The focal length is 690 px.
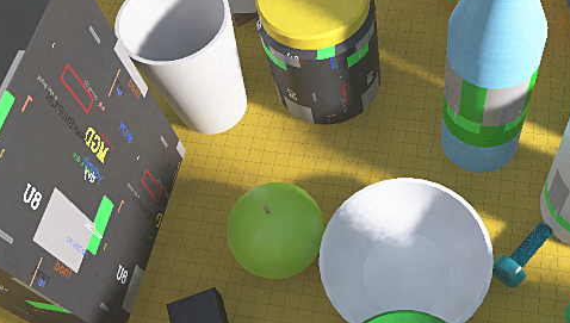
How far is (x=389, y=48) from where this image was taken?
0.584 metres

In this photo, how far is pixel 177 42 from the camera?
0.553 metres

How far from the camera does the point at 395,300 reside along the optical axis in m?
0.477

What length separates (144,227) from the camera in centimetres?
51.4

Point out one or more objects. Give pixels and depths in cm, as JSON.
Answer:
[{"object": "bolt", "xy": [520, 256], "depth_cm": 46.4}, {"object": "jar", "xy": [320, 36], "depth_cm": 46.0}]

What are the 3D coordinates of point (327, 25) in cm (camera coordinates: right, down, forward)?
(2.9, -9.1, 46.2)

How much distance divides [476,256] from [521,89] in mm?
119

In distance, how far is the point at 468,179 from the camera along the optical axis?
0.515 metres

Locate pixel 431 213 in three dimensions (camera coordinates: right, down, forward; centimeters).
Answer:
(10.5, 3.8, 49.0)

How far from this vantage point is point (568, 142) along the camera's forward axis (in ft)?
1.306

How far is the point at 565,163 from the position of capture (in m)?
0.410

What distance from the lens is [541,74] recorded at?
21.54 inches
